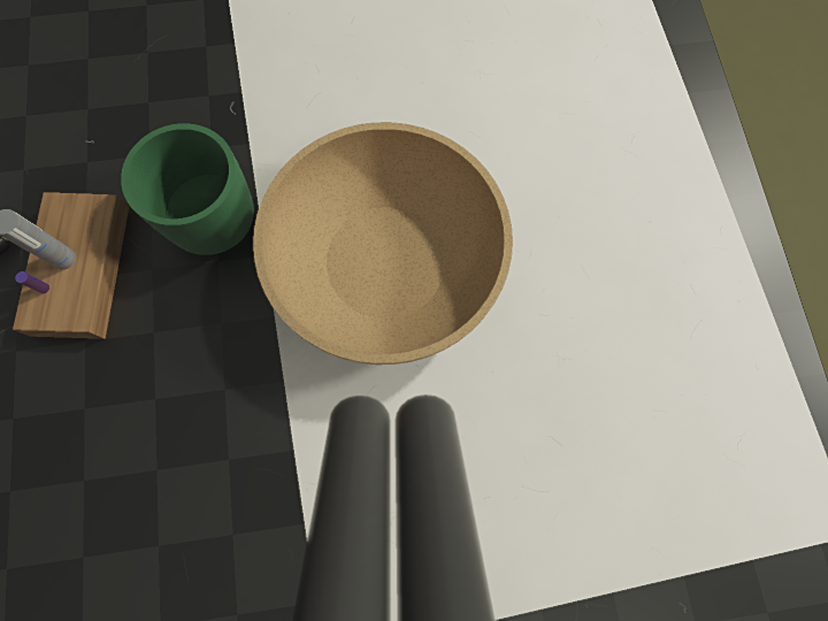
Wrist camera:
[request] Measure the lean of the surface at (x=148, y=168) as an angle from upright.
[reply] 1 deg.
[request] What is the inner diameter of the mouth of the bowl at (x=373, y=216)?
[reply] 12.1 cm.
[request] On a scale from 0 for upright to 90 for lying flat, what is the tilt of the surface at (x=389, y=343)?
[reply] 47 deg.
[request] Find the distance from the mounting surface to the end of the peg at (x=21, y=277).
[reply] 1.8 cm.
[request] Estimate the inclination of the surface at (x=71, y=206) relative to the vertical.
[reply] 90 deg.
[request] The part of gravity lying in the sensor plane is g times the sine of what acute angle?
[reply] 15 deg.
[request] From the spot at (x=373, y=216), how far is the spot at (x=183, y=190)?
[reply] 11.2 cm.
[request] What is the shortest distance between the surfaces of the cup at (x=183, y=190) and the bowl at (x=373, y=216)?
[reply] 1.5 cm.
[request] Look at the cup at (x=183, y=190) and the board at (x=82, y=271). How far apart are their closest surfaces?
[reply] 2.0 cm.
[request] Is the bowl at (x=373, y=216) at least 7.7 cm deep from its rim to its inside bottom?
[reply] No.
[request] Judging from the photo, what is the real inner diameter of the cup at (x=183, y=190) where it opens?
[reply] 5.0 cm.
